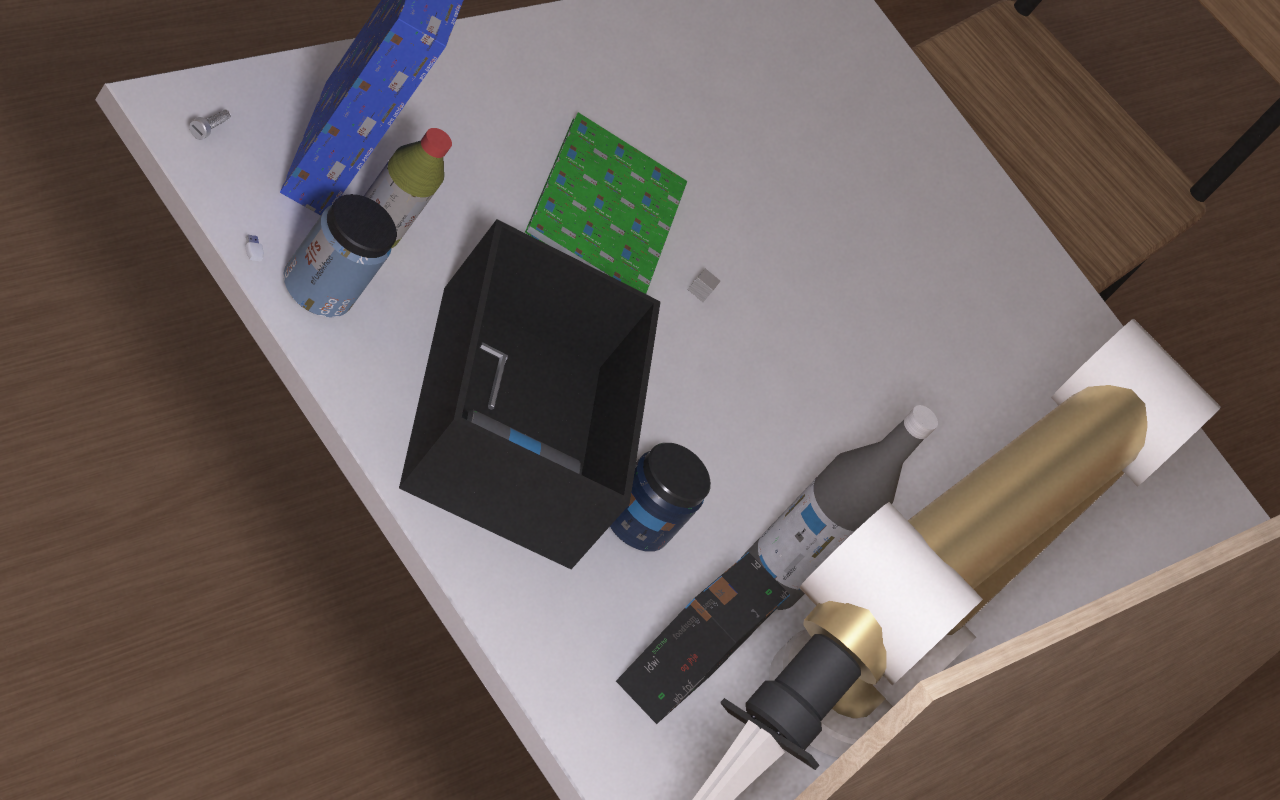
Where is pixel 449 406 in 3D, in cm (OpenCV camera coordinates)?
(-18.9, 0.6, 311.0)

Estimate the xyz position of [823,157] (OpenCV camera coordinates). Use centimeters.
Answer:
(22.6, -29.8, 385.9)

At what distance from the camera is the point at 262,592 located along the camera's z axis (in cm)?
384.3

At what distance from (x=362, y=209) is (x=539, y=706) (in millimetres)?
541

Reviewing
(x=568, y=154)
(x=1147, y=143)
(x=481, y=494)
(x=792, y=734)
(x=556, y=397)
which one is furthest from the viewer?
(x=1147, y=143)

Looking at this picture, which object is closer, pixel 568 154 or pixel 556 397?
pixel 556 397

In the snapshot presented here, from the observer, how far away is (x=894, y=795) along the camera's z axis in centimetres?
302.1

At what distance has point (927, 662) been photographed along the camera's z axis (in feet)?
10.290

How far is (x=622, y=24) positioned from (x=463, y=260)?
0.536 meters

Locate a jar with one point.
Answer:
[662,496]

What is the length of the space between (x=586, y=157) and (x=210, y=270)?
21.57 inches

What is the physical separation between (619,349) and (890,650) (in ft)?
2.465

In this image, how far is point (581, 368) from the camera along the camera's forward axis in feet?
11.131

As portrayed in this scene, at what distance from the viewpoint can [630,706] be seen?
313.3cm

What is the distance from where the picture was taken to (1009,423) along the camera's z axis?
3.731m

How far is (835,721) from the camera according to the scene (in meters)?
3.220

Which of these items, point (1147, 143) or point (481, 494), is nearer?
point (481, 494)

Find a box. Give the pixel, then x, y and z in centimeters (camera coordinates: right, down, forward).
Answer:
[367, 95], at (-27.9, -31.2, 320.9)

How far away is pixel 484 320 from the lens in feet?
11.020
